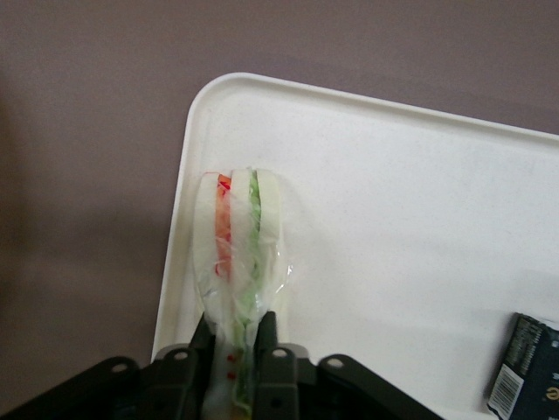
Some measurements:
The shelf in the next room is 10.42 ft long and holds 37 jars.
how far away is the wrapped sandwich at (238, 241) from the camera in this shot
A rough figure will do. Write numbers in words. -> Six inches
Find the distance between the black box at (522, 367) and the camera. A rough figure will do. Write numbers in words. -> Nine inches
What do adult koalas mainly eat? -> Adult koalas mainly eat eucalyptus leaves.
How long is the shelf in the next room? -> 10.42 ft
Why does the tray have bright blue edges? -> The tray's edges are white, not bright blue.
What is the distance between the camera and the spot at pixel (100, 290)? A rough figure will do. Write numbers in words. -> Nine inches
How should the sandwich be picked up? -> Grip it lightly so the soft bread doesn't get squashed.
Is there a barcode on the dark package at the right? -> Yes, there is.
